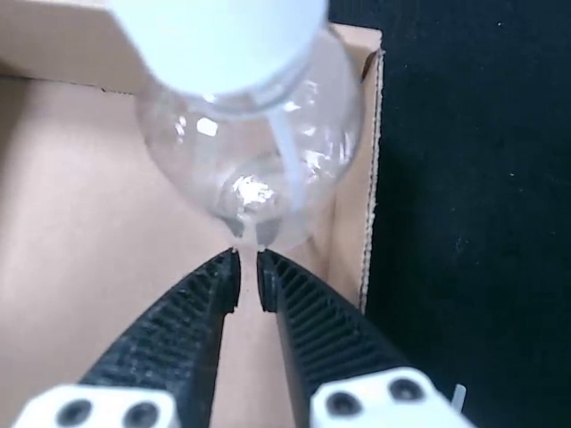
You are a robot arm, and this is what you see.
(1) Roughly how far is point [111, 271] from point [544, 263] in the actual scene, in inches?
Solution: 6.4 in
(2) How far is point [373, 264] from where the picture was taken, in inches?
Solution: 5.9 in
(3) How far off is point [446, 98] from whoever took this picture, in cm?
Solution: 15.8 cm
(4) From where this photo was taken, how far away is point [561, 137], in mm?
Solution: 153 mm
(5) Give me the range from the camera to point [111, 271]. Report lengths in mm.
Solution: 156 mm
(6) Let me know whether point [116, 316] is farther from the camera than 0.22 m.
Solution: no
